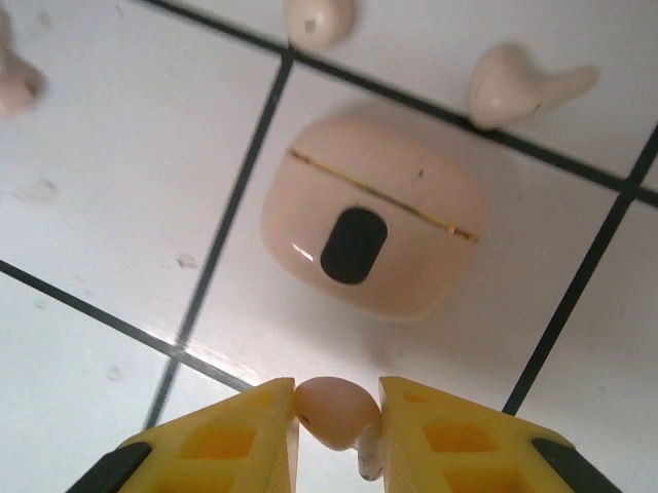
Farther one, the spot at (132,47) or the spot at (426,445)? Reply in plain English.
The spot at (132,47) is more distant.

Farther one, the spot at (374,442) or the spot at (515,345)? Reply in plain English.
The spot at (515,345) is more distant.

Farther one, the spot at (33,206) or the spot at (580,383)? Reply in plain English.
The spot at (33,206) is more distant.

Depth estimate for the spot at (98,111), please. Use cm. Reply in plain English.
Roughly 12.8cm.

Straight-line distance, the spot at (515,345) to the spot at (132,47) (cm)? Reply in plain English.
It comes to 14.5cm.

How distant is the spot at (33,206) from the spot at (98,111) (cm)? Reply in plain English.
4.0cm or so.

